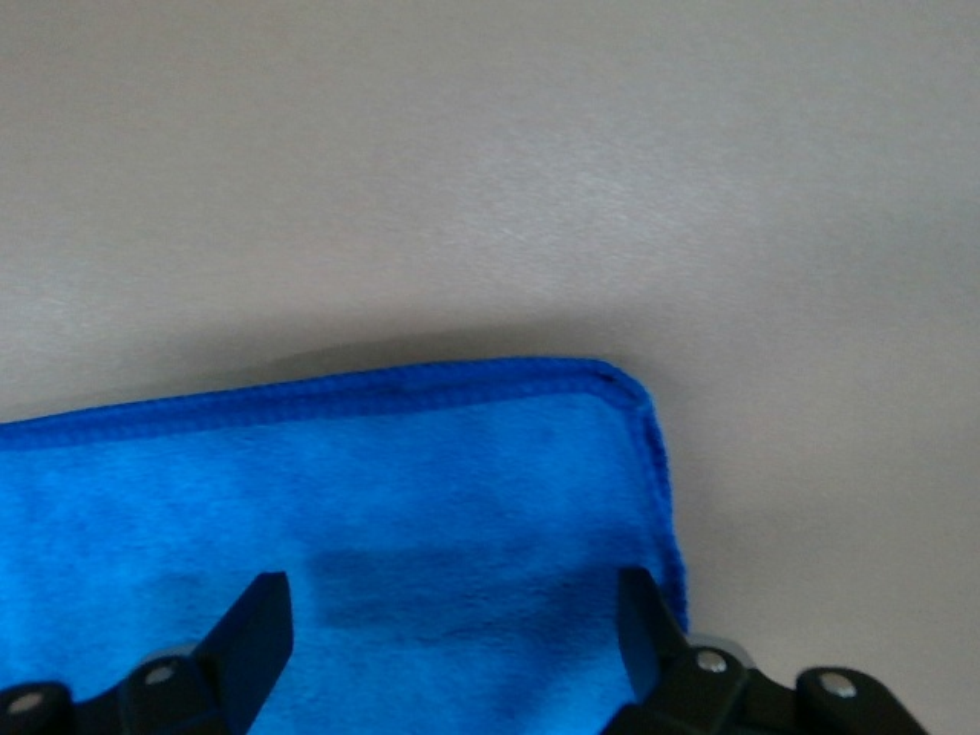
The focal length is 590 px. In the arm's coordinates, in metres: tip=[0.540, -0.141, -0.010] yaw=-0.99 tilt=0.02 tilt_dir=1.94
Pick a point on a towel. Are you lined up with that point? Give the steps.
Towel: at (450, 512)
Where the gripper would land: (454, 585)
Offset right in the image ≈ -0.001 m
Offset up in the image ≈ 0.022 m
Image right, in the arm's axes = (cos(yaw), sin(yaw)) = (cos(-0.99), sin(-0.99)) = (0.549, -0.836)
Image up, in the arm's axes = (-sin(yaw), cos(yaw)) = (0.836, 0.549)
Move = offset right * image right + offset up * image up = -0.001 * (0.549, -0.836) + 0.022 * (0.836, 0.549) = (0.018, 0.013) m
Target = tip + move = (0.540, -0.141) + (0.018, 0.013) = (0.558, -0.128) m
Distance to move = sqrt(0.018^2 + 0.013^2) = 0.022 m
Lined up (within 0.02 m)? 0.022 >= 0.02, so no
